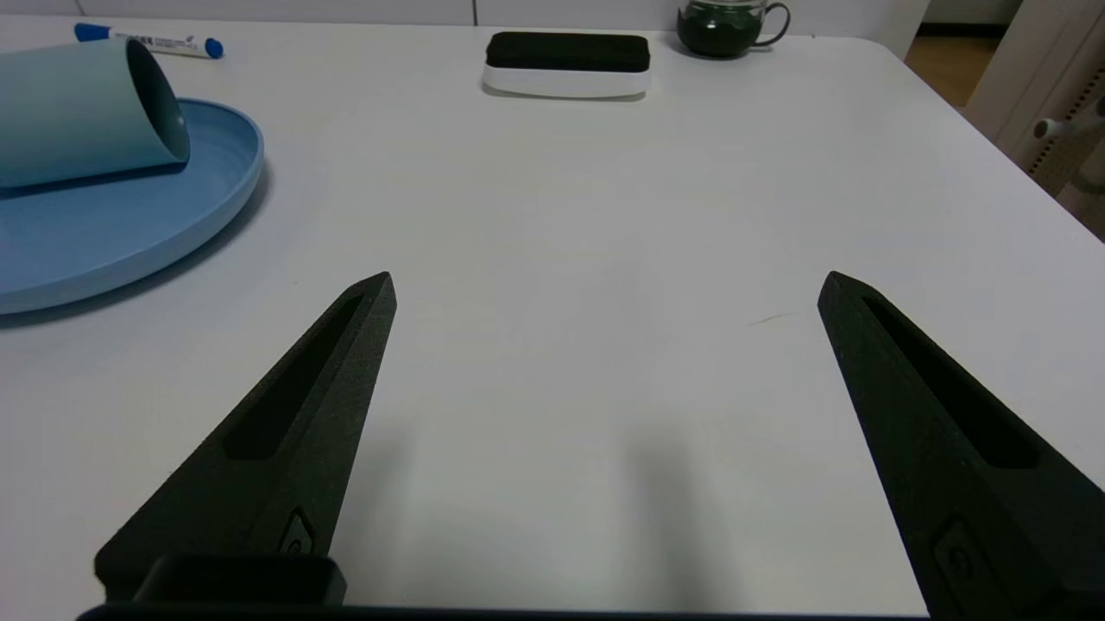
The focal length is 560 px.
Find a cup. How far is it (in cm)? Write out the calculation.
Position in the image: (78, 113)
Edges: (78, 43), (96, 177)
Apparent span = √((96 − 78)² + (177 − 43)²) = 135 px
Real span ≈ 7.2 cm
Distance = focal length × real span ÷ apparent span = 560 × 7.2 ÷ 135 = 29.9 cm
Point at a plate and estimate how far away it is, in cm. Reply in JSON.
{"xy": [120, 225], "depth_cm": 30.2}
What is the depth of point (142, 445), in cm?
20.8
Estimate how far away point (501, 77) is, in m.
0.427
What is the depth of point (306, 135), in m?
0.388
